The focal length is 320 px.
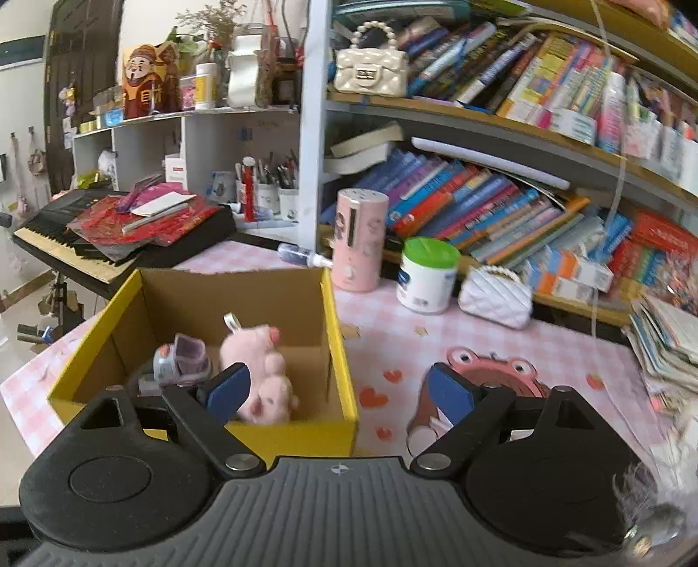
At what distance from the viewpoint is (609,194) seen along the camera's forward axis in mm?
488

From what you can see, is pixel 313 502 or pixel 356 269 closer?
pixel 313 502

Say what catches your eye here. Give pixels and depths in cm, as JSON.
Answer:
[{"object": "pink cylinder", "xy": [359, 240], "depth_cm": 50.7}, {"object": "green-lidded white jar", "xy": [428, 274], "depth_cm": 47.5}, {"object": "box", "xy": [301, 436], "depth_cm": 19.4}, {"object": "white quilted purse", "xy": [495, 297], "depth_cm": 47.5}]

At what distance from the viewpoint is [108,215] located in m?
0.656

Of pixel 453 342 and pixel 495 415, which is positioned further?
pixel 453 342

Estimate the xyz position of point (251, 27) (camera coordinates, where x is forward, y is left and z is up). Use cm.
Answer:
(62.0, 22.0, 68.2)

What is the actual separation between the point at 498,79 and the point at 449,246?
335 mm

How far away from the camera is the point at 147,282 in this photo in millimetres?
348

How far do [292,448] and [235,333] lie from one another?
0.514 ft

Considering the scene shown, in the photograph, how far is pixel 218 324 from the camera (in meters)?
0.389

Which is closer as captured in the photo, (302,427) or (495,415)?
(495,415)

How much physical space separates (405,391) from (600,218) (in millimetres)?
516

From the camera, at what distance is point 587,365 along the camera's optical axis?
40.7 centimetres

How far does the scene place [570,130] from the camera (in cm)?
36.6

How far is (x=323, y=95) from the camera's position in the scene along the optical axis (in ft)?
1.650

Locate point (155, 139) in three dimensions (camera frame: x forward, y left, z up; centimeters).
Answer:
(98.1, 67.1, 55.7)

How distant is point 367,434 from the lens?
31.2cm

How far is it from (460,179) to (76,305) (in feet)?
4.989
